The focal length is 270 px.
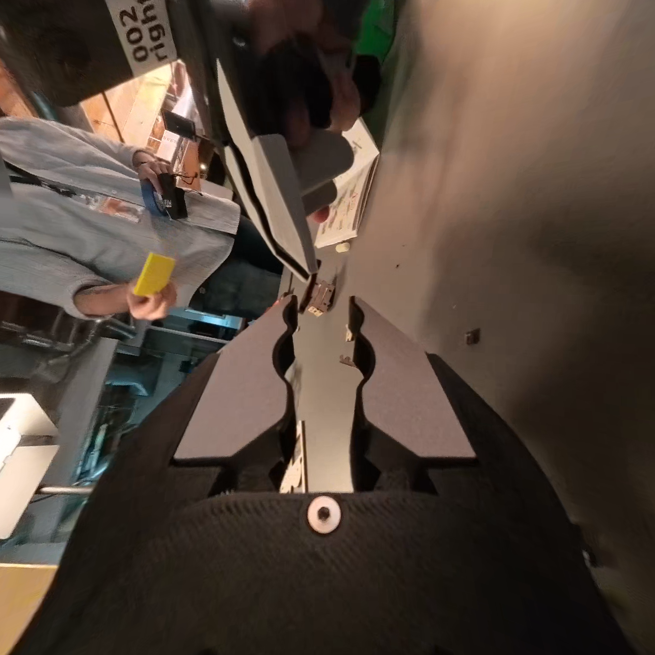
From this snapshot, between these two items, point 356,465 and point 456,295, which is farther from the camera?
point 356,465

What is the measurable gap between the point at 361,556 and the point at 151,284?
24.17 inches

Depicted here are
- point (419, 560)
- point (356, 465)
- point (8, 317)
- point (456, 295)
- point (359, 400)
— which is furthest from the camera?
point (8, 317)

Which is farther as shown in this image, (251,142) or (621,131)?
(251,142)

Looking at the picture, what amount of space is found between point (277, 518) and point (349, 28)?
9.30 inches

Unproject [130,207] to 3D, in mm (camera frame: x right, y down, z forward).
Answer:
(-525, -320, 732)

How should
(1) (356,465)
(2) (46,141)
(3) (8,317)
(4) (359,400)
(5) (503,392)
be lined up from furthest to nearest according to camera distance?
(3) (8,317) > (2) (46,141) > (1) (356,465) > (5) (503,392) > (4) (359,400)

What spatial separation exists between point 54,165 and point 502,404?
1018 mm

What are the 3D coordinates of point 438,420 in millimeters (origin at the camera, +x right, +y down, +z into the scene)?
(29, 24, 72)

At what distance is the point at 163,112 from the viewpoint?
278.7 centimetres

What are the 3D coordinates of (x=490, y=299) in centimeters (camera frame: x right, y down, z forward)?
(7.5, -1.3, 12.6)

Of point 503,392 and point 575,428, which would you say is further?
point 503,392

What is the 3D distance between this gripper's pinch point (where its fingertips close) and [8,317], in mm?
4688

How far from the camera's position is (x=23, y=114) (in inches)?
103.65

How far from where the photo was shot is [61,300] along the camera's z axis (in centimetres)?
65.8

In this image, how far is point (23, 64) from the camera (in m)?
0.12

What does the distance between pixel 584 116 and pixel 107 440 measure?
6.70m

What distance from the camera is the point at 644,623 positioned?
2.57 inches

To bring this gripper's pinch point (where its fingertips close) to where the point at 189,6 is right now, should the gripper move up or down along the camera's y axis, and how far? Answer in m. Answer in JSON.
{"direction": "up", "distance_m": 0.125}

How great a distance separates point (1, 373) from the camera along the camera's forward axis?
2826 millimetres

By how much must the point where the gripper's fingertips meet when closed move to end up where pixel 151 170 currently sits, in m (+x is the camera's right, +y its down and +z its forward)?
(-0.451, -0.388, 0.552)

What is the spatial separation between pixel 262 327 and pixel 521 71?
7.13 inches

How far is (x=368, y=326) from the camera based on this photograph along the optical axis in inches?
4.31

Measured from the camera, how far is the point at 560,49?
0.12 metres

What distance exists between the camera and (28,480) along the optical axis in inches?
23.67

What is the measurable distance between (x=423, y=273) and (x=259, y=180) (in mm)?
110

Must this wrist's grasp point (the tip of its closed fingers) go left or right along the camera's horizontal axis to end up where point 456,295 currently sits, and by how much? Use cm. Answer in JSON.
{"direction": "right", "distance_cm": 6.8}
